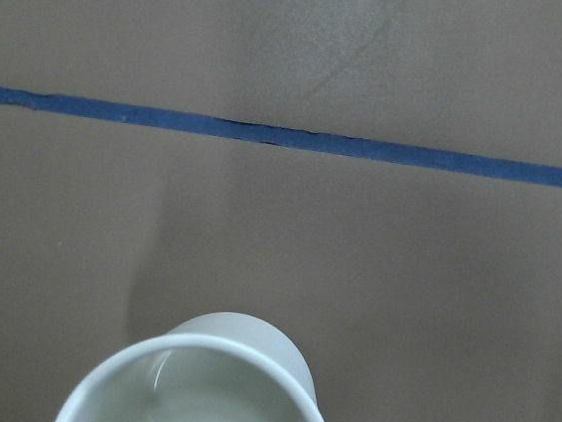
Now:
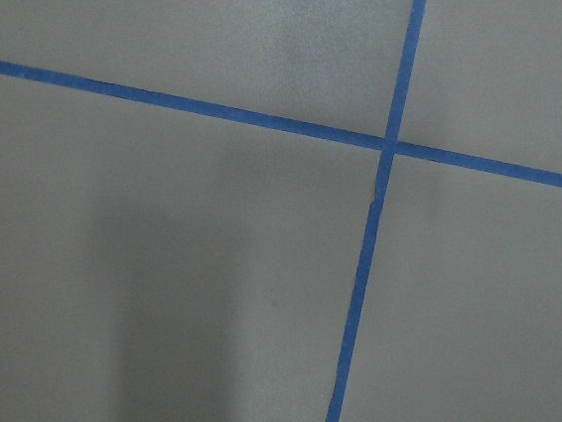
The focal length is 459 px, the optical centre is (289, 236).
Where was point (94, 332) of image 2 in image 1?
out of view
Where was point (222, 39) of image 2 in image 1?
[418, 49]
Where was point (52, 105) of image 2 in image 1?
[168, 161]
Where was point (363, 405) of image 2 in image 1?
out of view
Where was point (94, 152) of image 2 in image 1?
[234, 227]
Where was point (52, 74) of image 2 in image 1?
[167, 115]
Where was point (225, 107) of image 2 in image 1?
[428, 150]
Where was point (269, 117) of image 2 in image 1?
[495, 161]
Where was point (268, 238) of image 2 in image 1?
[503, 344]
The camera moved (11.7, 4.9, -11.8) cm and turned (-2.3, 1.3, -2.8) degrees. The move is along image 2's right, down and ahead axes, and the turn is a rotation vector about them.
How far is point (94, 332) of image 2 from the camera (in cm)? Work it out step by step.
Same point in image 1: out of view, so can't triangulate
Depth ≈ 35.7 cm
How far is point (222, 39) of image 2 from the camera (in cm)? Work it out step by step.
Same point in image 1: (418, 49)
Lens distortion: small
Corrected for the turn = (418, 49) rotated by (2.3, -1.3, 2.8) degrees = (418, 35)
Disparity in x = 418 - 222 = 196 px
Pixels from centre = 418 - 289 = 129 px
Depth = (focal length · move right - pixels from centre · move ahead) / disparity = (459 · 11.7 - 129 · (-11.8)) / 196 = (5370.3 - (-1522.2)) / 196 = 6892.5 / 196 = 35.2 cm
